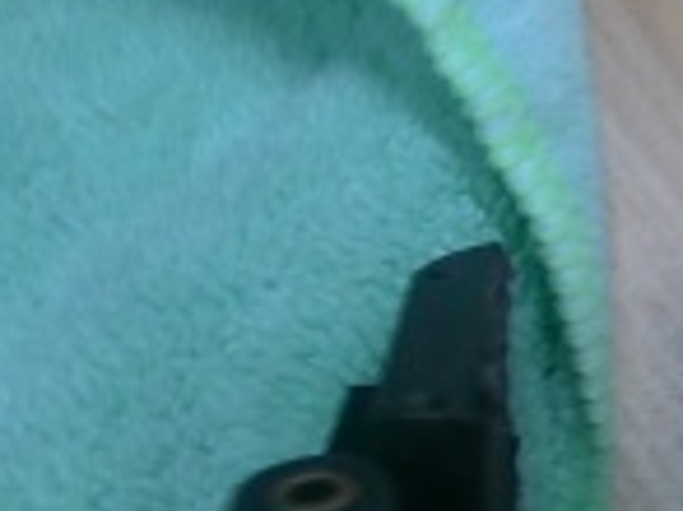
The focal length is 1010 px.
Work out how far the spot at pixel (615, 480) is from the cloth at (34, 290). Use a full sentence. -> Measured point to point, the spot at pixel (615, 480) and the cloth at (34, 290) are 72 millimeters apart.
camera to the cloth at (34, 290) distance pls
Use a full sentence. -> The distance between the camera and the cloth at (34, 290) comes out to 129 millimeters.
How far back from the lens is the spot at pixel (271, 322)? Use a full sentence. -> The image puts the spot at pixel (271, 322) at a depth of 112 millimeters.
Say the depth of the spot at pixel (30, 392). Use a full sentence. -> The spot at pixel (30, 392) is at a depth of 118 millimeters.
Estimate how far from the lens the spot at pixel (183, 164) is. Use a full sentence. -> Looking through the camera, the spot at pixel (183, 164) is about 136 millimeters away.
